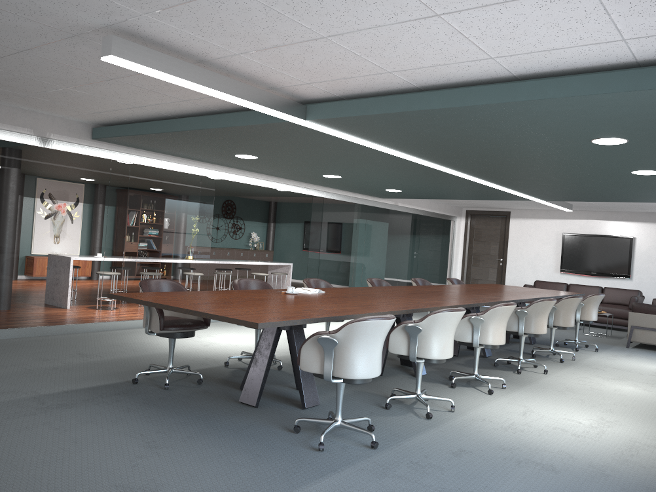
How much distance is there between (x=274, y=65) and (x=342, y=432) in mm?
2267

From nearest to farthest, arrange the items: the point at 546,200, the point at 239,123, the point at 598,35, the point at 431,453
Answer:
the point at 598,35
the point at 431,453
the point at 239,123
the point at 546,200

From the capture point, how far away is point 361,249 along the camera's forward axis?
33.9 ft

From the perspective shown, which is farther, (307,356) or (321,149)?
(321,149)

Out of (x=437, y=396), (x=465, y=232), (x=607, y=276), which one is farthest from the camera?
(x=465, y=232)

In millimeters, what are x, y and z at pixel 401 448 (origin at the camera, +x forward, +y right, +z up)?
(3340, 424, -1163)

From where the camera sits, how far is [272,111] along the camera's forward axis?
3.98 meters

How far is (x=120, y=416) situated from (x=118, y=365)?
1408 millimetres

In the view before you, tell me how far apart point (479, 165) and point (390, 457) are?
11.4 ft

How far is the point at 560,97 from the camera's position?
3175 millimetres

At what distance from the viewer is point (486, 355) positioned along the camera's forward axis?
255 inches

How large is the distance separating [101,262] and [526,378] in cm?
456

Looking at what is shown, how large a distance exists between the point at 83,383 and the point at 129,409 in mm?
737

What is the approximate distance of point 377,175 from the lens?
23.6 ft

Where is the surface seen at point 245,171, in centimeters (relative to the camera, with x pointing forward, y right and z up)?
(782, -112, 101)

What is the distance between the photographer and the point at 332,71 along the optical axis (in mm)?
3554

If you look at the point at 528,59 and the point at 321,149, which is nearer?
the point at 528,59

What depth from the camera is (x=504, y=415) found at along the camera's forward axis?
419cm

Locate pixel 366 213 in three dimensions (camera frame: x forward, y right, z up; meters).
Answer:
(10.38, 0.68, 0.57)

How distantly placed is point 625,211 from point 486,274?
3.14 metres

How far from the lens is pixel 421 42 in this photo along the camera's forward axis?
2945 millimetres

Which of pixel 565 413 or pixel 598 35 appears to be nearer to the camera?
pixel 598 35

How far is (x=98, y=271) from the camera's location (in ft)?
20.7
